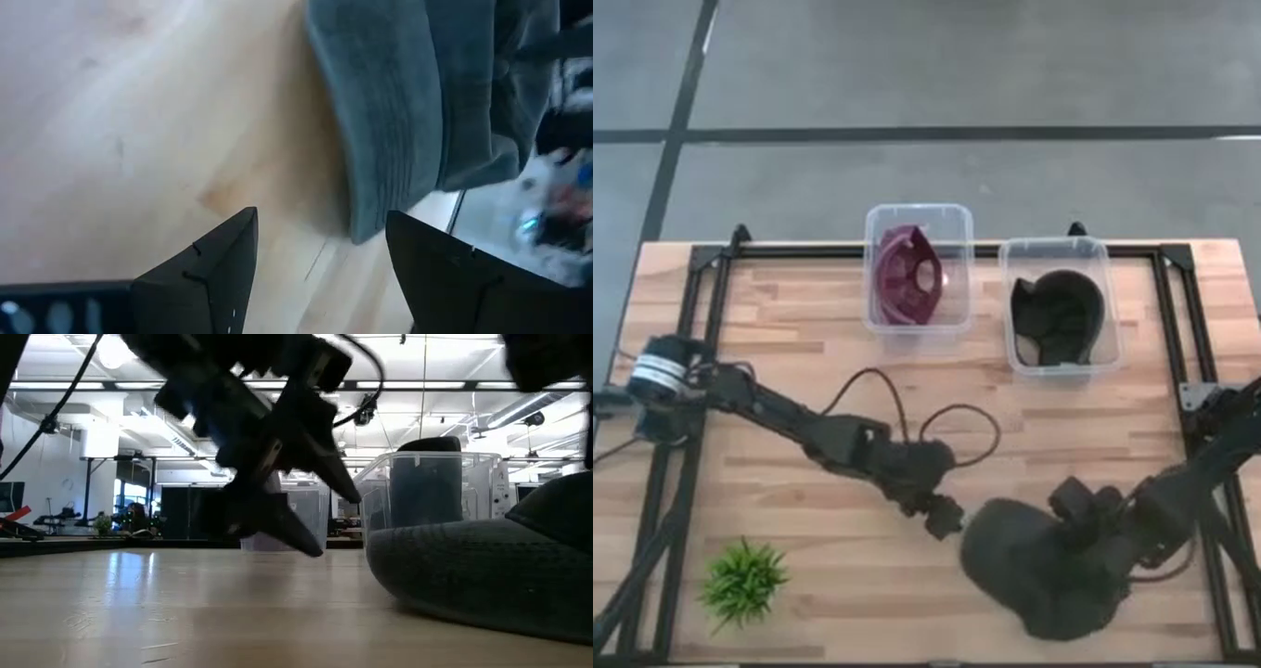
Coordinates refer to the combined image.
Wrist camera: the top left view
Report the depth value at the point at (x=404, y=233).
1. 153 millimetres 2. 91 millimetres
2
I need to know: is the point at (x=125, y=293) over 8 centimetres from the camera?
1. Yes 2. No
2
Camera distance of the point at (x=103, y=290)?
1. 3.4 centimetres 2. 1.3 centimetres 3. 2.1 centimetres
1
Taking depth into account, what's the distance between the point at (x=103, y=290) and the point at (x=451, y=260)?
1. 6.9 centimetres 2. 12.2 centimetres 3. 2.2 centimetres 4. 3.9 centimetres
1
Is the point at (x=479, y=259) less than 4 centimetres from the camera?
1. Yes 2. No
2
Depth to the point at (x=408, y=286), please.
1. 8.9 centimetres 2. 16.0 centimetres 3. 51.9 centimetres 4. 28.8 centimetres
1
